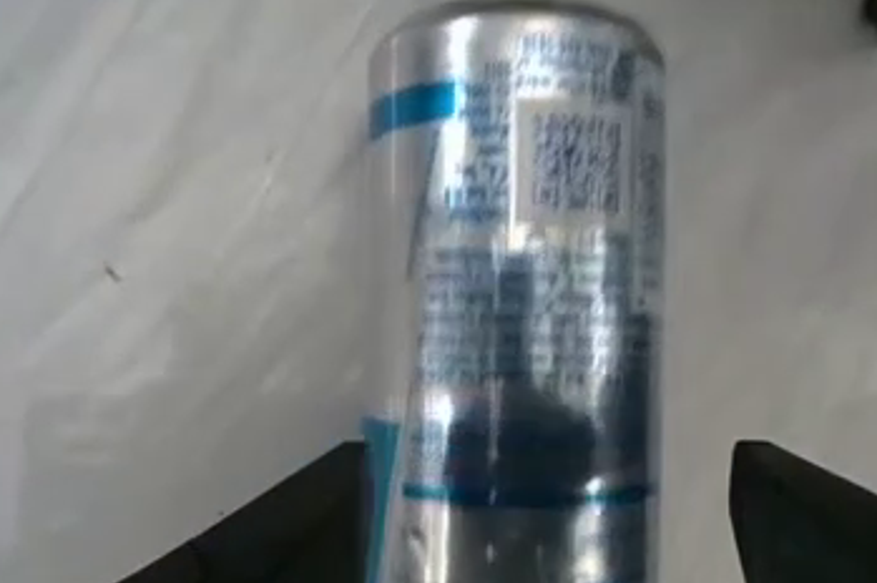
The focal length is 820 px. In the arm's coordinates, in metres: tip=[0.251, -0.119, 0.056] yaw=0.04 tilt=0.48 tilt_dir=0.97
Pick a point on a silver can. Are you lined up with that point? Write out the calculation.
Silver can: pixel (516, 350)
Where the gripper would land: (531, 469)
Offset right in the picture: about -0.002 m
Offset up in the picture: about 0.017 m
Picture right, in the arm's axes = (cos(yaw), sin(yaw)) = (cos(0.04), sin(0.04)) = (0.999, 0.040)
Picture up, in the arm's axes = (-sin(yaw), cos(yaw)) = (-0.040, 0.999)
Move = offset right * picture right + offset up * picture up = -0.002 * (0.999, 0.040) + 0.017 * (-0.040, 0.999) = (-0.003, 0.017) m
New position = tip + move = (0.251, -0.119) + (-0.003, 0.017) = (0.248, -0.102) m
Length of the move = sqrt((-0.003)^2 + 0.017^2) = 0.017 m
Lined up (within 0.02 m)? 0.017 < 0.02, so yes
